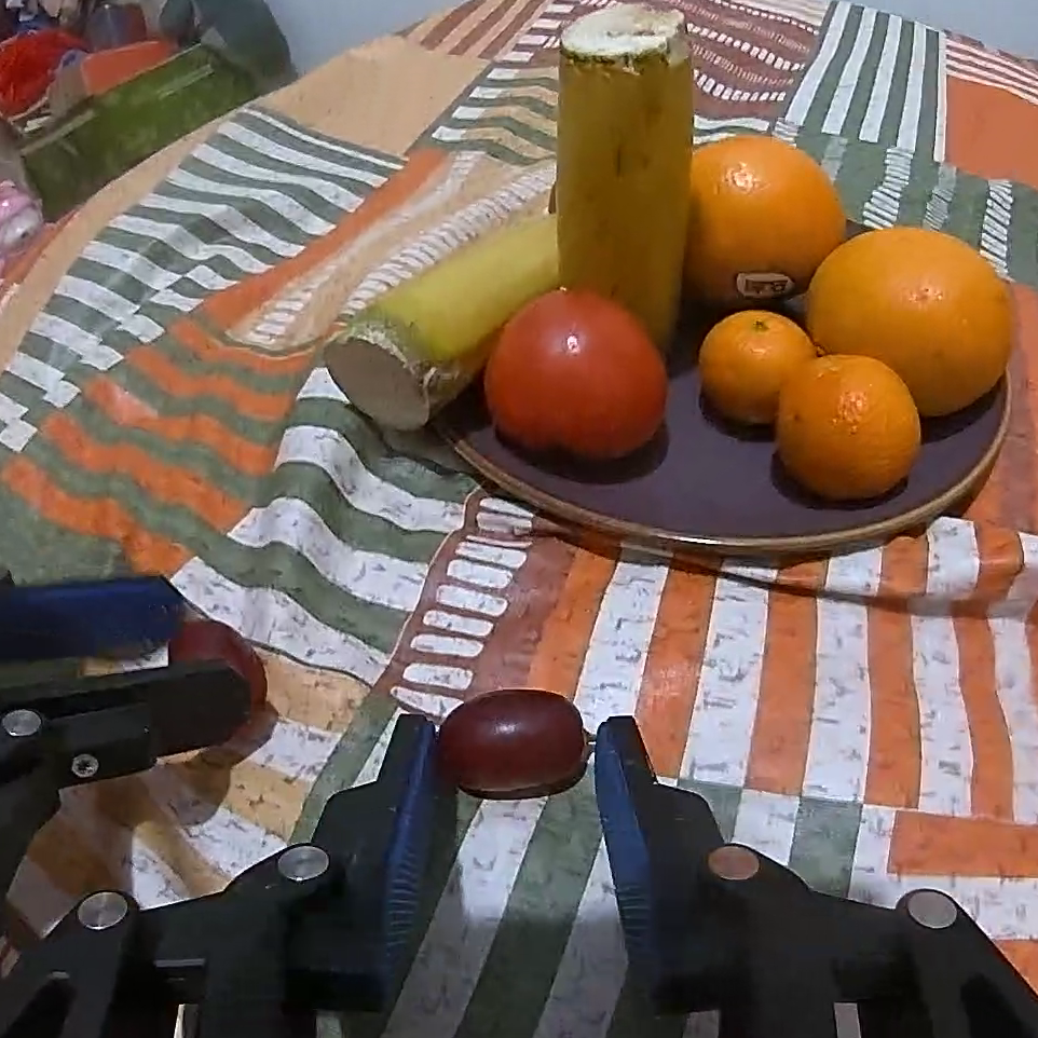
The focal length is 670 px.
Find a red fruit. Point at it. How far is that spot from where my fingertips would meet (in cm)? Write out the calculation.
Where the fingertips would meet: pixel (514, 761), depth ≈ 12.9 cm
Red fruit: pixel (573, 370), depth ≈ 15.1 cm
Ahead = object depth − fingertip depth = 15.1 − 12.9 = 2.2 cm
Right of the fingertips ≈ 1.4 cm
Down from the fingertips ≈ -8.5 cm
Straight-line distance = √(ahead² + right² + down²) = √(2.2² + 1.4² + (-8.5)²) = 8.9 cm
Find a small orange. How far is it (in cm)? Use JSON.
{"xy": [849, 419], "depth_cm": 13.7}
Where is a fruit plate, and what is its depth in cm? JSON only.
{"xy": [711, 488], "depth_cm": 16.4}
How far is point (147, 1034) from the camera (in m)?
0.06
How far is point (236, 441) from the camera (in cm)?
20.8
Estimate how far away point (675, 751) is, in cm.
12.2
